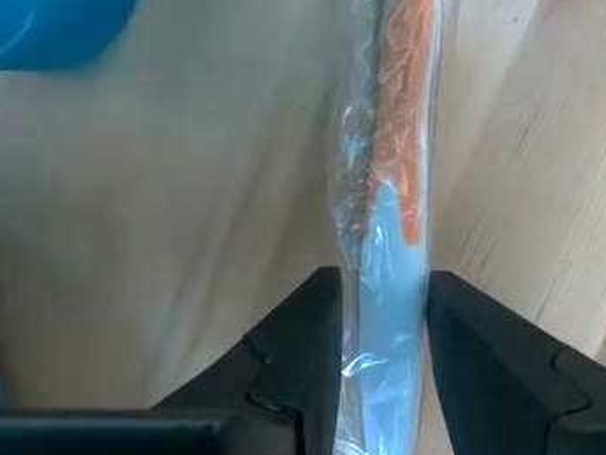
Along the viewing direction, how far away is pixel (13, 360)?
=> 11.6 cm.
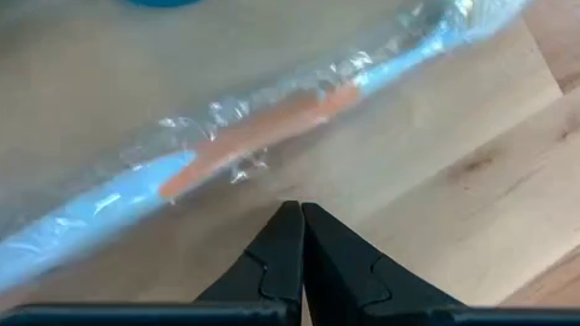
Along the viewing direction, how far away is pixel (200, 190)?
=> 10.3 cm.
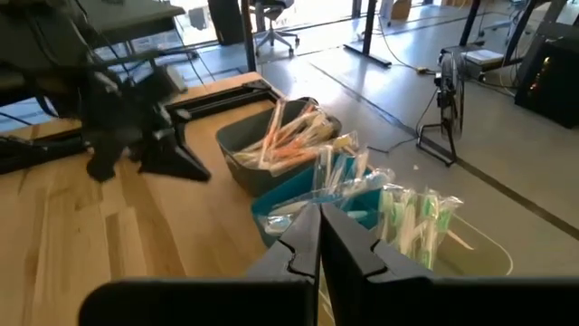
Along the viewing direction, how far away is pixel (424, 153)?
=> 193.5 cm.
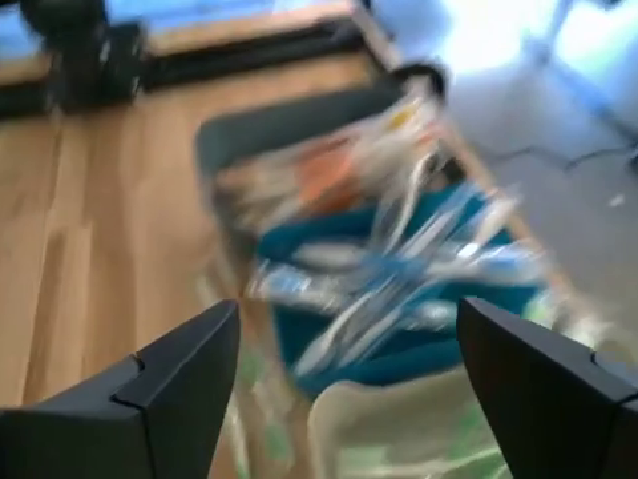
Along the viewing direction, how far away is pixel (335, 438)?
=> 25.0 cm.
